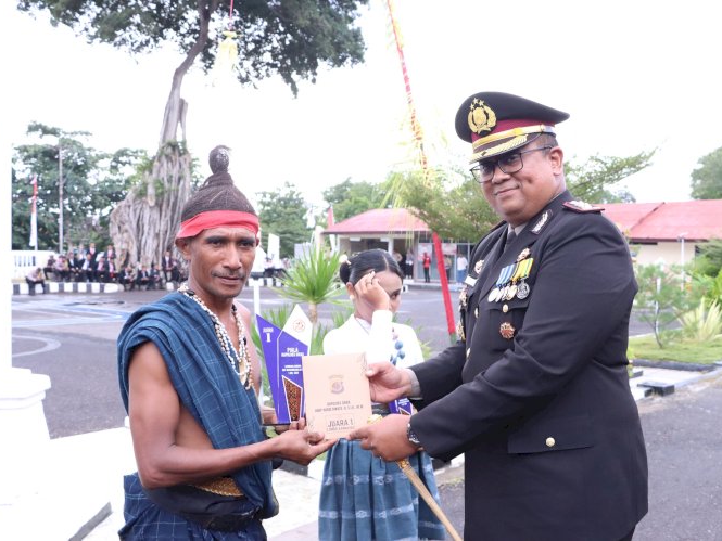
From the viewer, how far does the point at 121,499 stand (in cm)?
440

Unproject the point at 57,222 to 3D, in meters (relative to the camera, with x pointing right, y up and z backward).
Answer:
(-16.04, 2.52, -34.87)

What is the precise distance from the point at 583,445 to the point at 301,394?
908mm

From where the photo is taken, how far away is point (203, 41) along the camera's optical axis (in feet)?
79.7

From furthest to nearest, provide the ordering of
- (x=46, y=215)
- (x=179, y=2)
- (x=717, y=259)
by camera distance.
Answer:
(x=46, y=215) > (x=179, y=2) > (x=717, y=259)

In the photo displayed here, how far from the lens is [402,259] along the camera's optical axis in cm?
3218

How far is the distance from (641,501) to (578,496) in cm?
27

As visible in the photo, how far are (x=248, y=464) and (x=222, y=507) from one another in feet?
0.58

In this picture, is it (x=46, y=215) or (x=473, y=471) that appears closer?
(x=473, y=471)

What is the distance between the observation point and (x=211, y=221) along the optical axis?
1981mm

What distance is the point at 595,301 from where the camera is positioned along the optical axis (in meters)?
1.82

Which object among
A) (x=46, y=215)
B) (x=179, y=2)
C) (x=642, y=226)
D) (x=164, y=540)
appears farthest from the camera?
(x=46, y=215)

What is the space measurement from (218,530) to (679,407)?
712cm

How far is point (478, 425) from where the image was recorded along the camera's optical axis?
1.92m

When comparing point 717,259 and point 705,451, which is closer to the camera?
point 705,451

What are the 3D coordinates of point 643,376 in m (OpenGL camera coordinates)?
(3.99, -1.51, -9.16)

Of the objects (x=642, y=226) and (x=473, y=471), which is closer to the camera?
(x=473, y=471)

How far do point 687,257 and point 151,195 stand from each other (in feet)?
70.6

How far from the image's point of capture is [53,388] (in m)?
8.00

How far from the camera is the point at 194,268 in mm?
2012

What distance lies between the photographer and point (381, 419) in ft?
7.20

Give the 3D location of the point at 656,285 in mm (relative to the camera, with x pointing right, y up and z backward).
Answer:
(4845, -249, -10620)

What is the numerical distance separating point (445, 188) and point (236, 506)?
6041 mm
